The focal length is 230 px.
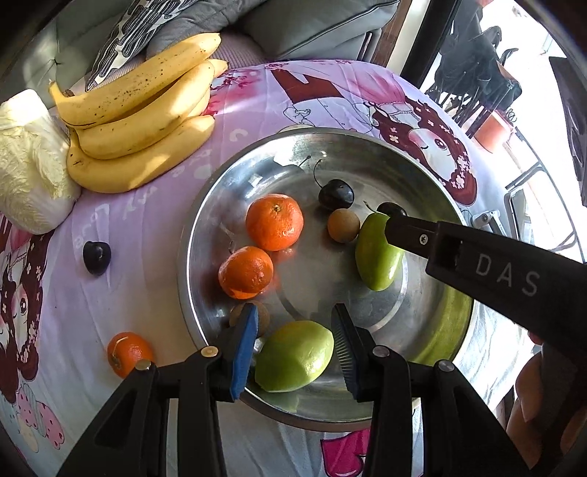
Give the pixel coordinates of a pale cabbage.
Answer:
(29, 165)

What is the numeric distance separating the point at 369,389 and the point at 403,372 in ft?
0.04

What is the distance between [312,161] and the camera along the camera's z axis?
0.632 ft

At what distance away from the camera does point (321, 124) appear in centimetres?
22.3

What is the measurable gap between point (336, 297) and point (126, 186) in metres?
0.22

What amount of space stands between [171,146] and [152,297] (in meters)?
0.14

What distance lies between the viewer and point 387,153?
183 millimetres

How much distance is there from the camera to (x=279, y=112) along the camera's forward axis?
228 millimetres

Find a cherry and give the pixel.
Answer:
(96, 257)

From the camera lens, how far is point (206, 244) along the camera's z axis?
5.83 inches

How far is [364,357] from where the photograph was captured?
7.6cm

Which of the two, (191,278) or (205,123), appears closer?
(191,278)

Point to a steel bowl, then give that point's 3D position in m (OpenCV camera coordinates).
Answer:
[433,323], at (0.119, 0.060, 0.156)

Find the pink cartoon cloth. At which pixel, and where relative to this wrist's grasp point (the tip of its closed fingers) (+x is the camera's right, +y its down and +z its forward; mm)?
(330, 95), offset (53, -250, 122)

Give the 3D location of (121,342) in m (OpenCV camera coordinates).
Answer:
(-0.118, 0.062, 0.112)

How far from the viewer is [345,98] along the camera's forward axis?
0.25 m

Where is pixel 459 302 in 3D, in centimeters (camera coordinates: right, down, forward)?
(14.1, 4.2, 14.8)

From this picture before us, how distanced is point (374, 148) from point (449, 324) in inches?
6.66

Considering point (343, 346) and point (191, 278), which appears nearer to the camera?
point (343, 346)

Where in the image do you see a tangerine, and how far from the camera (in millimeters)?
(127, 353), 110 millimeters

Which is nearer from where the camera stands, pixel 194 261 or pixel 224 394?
pixel 224 394

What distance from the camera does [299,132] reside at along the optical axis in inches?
6.90
